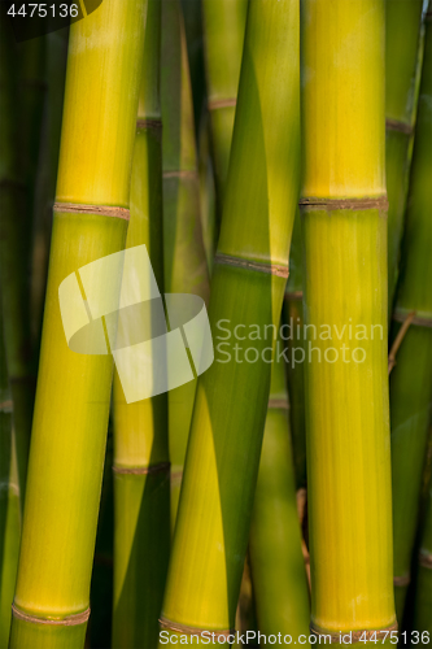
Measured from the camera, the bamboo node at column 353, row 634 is 81cm away.
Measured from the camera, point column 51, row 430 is 84cm away.
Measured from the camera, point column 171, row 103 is 105cm away.
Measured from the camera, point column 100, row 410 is 84cm away.
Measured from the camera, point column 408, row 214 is 107cm away.
